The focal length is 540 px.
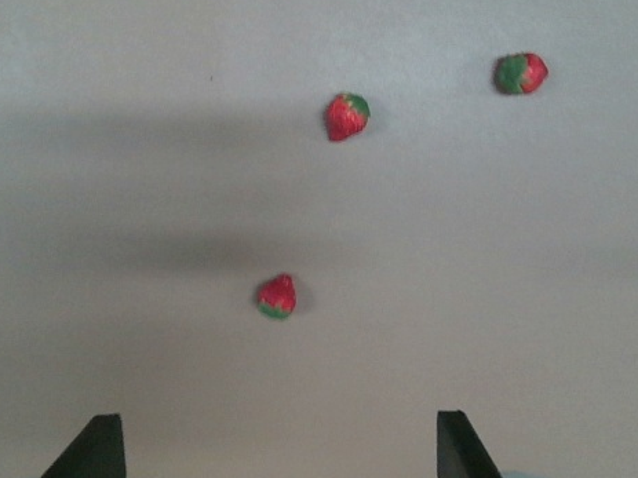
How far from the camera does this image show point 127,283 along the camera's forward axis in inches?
17.80

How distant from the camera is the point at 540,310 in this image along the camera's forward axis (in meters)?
0.457

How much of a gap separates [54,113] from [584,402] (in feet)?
1.689

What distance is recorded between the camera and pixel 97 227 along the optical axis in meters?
0.439

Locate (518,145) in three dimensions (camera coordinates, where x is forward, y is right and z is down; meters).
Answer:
(0.420, 0.158, -0.074)

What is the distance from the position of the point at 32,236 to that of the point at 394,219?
0.301m

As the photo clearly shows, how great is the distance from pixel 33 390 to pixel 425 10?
1.525 ft

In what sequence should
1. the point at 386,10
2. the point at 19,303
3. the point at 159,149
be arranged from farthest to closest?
the point at 19,303 > the point at 159,149 > the point at 386,10

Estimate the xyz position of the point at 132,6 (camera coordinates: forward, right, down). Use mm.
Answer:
(394, -140, -175)

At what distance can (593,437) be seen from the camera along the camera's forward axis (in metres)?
0.489

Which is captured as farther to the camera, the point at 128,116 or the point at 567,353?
the point at 567,353

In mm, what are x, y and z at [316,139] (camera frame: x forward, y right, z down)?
(420, -2, -78)

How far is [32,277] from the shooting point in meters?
0.451

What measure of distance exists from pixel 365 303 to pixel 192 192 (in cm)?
17.2

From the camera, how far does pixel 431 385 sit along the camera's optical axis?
1.562 ft

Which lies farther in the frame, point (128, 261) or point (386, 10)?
point (128, 261)

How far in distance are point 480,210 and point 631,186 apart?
123 millimetres

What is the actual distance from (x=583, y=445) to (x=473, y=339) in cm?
15.3

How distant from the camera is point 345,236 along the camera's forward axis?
440 millimetres

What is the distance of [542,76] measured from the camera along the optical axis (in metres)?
0.381

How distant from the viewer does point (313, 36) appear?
399 mm

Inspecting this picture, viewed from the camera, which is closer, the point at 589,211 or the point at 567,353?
the point at 589,211

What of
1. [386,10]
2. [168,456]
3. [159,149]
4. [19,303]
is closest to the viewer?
[386,10]
